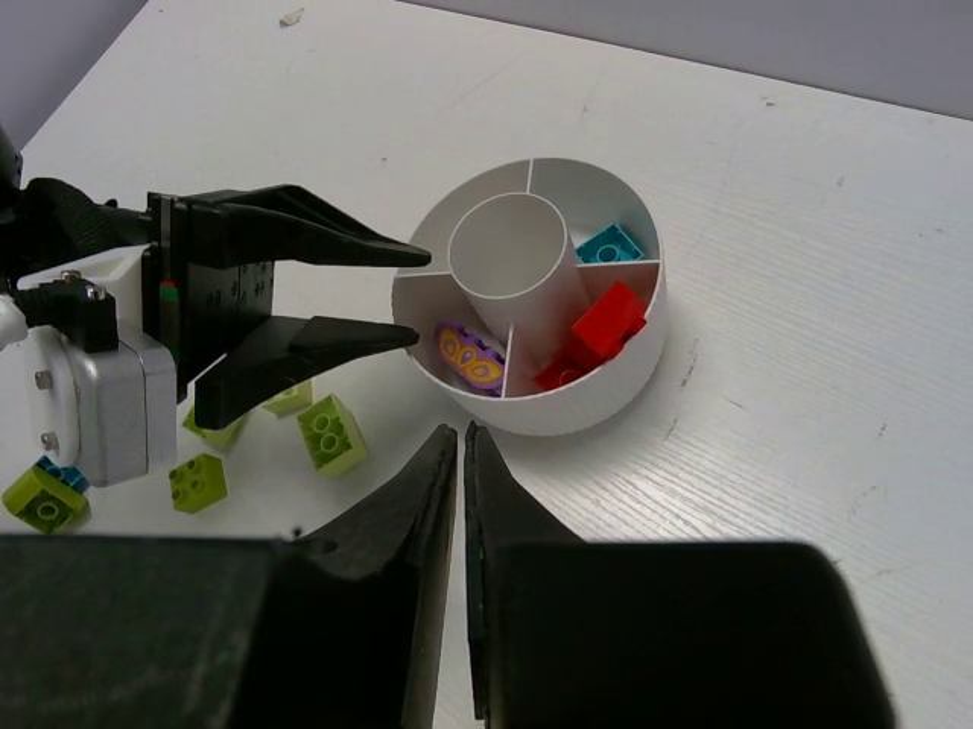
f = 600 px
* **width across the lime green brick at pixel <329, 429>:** 3.8 cm
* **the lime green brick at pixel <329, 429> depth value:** 40.6 cm
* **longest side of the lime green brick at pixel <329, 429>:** 5.3 cm
